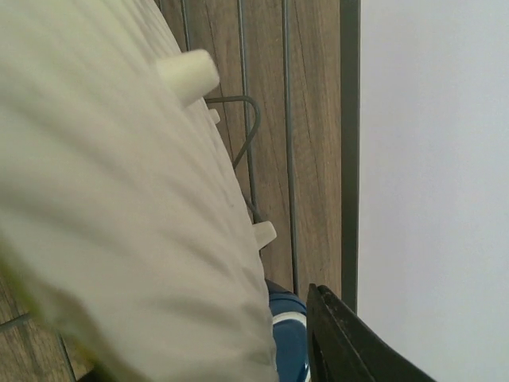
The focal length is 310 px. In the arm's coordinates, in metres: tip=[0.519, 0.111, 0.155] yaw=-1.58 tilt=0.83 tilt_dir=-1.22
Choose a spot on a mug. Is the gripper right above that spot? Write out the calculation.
Mug: pixel (289, 322)
Going straight down, the gripper lands at: (101, 221)
Error right in the picture ≈ 0.048 m
Error up in the picture ≈ -0.041 m
Picture right, in the arm's axes = (cos(yaw), sin(yaw)) = (cos(-1.58), sin(-1.58)) = (-0.009, -1.000)
Picture up, in the arm's axes = (-sin(yaw), cos(yaw)) = (1.000, -0.009)
Move = error right × picture right + error up × picture up = 0.048 × (-0.009, -1.000) + (-0.041) × (1.000, -0.009) = (-0.041, -0.048) m
New position = tip + move = (0.519, 0.111) + (-0.041, -0.048) = (0.478, 0.063) m
Distance to move = √((-0.041)² + (-0.048)²) = 0.063 m
Lined up (within 0.02 m)? 0.063 ≥ 0.02, so no
